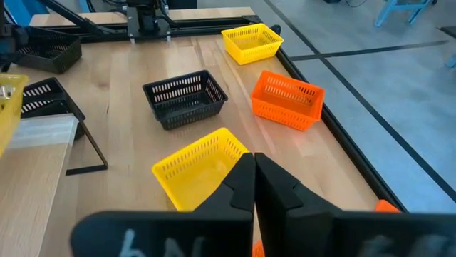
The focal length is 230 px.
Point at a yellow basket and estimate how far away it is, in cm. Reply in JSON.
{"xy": [252, 42], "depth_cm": 75.2}
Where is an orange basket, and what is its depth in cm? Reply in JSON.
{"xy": [287, 99], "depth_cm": 59.0}
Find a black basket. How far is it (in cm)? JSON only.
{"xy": [187, 97], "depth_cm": 56.6}
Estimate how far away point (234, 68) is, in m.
0.661
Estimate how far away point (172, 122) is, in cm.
47.7
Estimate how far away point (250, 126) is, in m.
0.523
